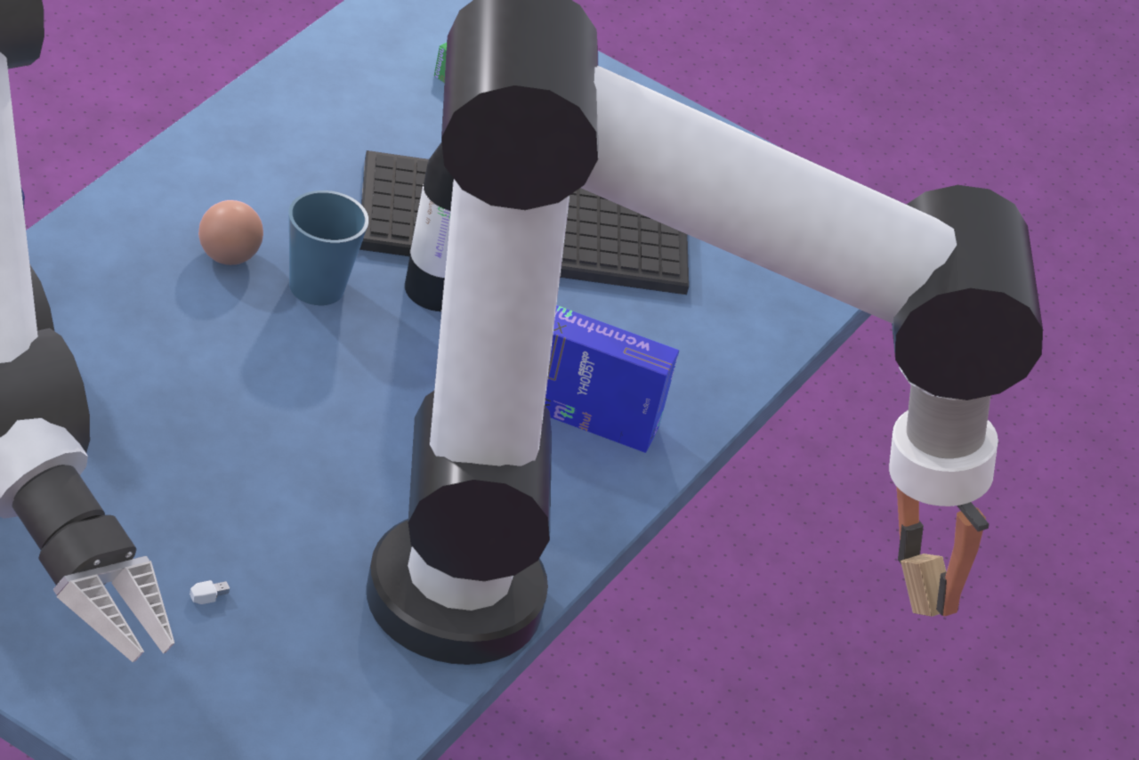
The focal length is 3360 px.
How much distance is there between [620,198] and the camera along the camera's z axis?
7.819 ft

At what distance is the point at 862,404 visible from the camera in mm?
3961

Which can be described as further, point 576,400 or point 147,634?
point 576,400

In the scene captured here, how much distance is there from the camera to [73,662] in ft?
8.495

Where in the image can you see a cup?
[324,245]

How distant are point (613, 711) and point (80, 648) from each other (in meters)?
1.030

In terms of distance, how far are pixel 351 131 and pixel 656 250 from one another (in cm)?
31.4

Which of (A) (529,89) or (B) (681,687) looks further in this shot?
(B) (681,687)

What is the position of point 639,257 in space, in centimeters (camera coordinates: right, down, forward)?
(6.3, -11.1, 304.9)

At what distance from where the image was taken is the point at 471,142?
2.319 m

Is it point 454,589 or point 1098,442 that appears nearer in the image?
point 454,589

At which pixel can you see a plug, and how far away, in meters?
(208, 592), 2.653 meters

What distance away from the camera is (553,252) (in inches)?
95.72

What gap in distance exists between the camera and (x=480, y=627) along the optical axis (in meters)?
2.644

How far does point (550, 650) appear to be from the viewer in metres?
3.578

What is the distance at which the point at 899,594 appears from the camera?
373.5cm

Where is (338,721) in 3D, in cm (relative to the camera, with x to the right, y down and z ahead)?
(-17.8, 26.4, 259.3)

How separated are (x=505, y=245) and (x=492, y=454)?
8.14 inches

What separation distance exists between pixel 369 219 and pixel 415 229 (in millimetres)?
94
